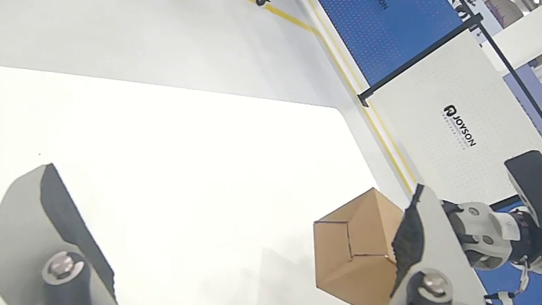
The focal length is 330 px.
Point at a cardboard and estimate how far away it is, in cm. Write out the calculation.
Pixel: (355, 263)
Opposite edges: (348, 303), (361, 194)
Apparent size = sqrt((361 - 348)^2 + (303 - 194)^2) = 110 px
True size: about 11.1 cm
Distance from the camera = focal length * true size / apparent size = 330 * 11.1 / 110 = 33.3 cm
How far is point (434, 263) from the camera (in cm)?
9.0
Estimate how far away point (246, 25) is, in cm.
226.0
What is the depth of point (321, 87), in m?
2.76
